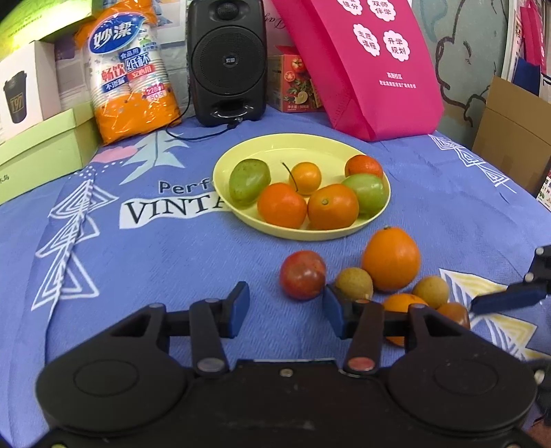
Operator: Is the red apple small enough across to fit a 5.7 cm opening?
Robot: yep
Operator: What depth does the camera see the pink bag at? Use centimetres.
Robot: 35.1
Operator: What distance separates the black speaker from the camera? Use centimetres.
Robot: 32.9
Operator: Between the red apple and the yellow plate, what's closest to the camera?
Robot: red apple
